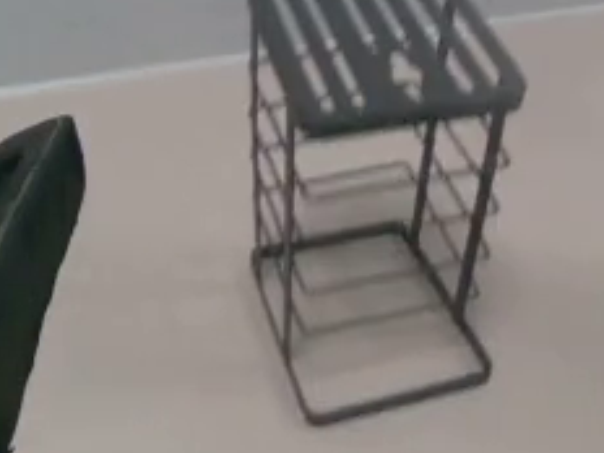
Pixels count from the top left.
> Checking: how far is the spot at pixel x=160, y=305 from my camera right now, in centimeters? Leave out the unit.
57.1
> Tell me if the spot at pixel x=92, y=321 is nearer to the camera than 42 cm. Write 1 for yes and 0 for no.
0
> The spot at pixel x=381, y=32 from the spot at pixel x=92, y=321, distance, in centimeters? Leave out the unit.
27.0
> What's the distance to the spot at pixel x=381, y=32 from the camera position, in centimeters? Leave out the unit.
43.2
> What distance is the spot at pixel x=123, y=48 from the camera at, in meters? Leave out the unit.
0.797
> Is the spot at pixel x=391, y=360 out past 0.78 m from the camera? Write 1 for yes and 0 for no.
0
